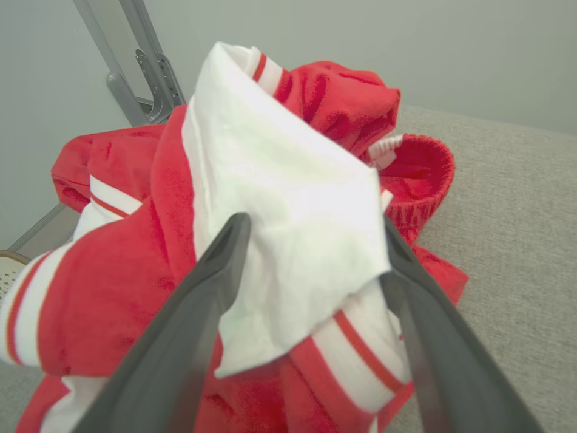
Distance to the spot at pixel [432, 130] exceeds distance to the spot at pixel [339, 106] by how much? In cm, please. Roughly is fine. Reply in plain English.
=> The extra depth of the spot at pixel [432, 130] over the spot at pixel [339, 106] is 11 cm.
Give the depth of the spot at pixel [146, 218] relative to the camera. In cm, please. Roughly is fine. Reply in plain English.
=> In camera coordinates, the spot at pixel [146, 218] has a depth of 12 cm.
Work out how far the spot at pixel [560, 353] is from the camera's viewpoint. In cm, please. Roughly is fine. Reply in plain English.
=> The distance between the lens and the spot at pixel [560, 353] is 13 cm.
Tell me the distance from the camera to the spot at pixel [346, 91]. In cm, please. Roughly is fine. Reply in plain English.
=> The scene depth at the spot at pixel [346, 91] is 13 cm.
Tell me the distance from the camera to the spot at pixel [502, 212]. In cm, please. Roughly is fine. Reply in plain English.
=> The spot at pixel [502, 212] lies at roughly 18 cm from the camera.
